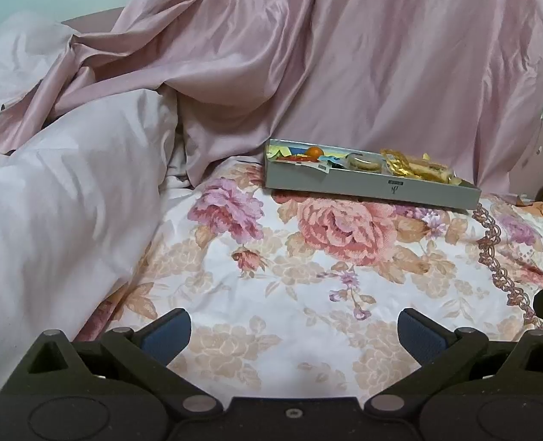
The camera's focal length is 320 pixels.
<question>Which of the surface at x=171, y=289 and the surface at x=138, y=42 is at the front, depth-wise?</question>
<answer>surface at x=171, y=289</answer>
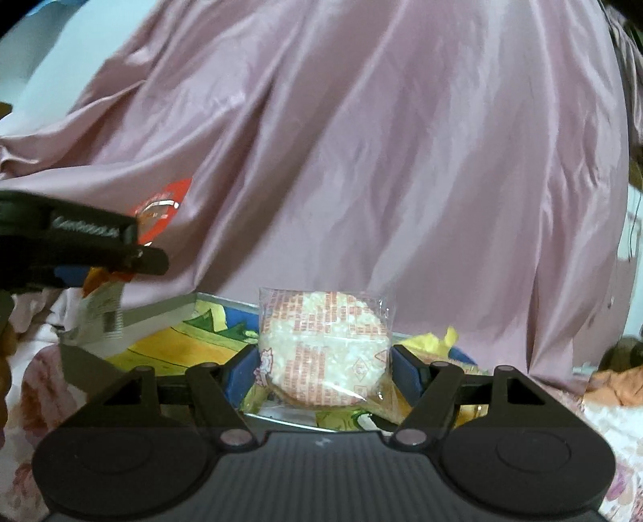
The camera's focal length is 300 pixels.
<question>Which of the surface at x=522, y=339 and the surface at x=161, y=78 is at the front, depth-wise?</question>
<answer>surface at x=161, y=78</answer>
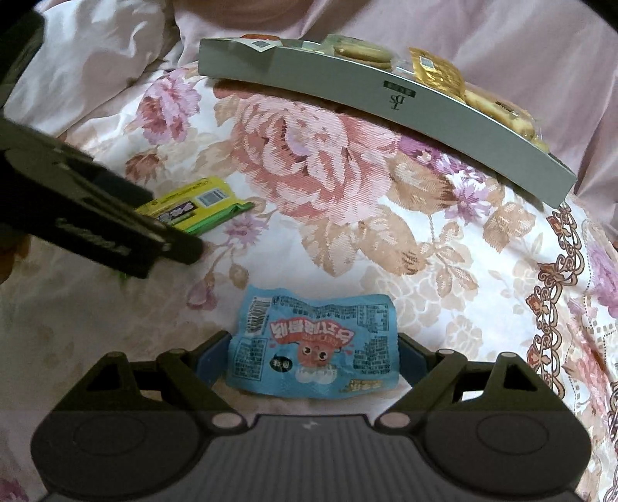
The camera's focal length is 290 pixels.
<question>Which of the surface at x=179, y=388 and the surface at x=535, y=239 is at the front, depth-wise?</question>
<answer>surface at x=179, y=388</answer>
